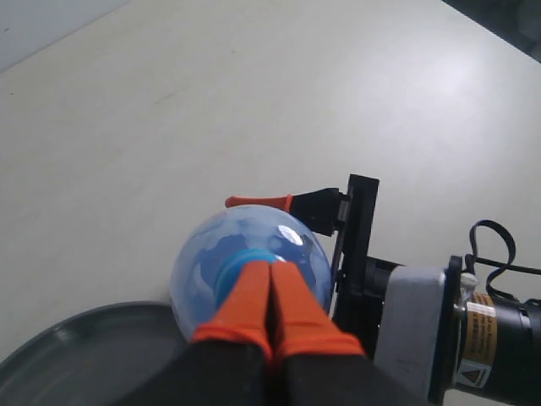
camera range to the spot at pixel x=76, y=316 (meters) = 0.335
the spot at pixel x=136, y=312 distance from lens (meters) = 0.349
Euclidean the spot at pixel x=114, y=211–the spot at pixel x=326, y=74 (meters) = 0.308
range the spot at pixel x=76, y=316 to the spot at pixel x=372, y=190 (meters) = 0.251
